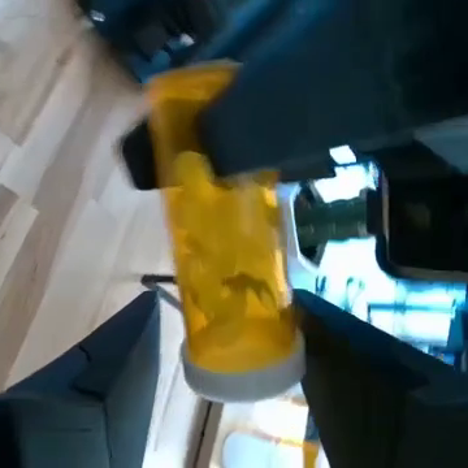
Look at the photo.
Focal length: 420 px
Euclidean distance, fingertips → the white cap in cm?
2.7cm
